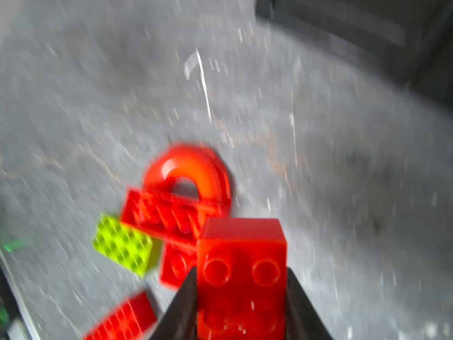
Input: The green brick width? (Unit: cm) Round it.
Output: around 3 cm
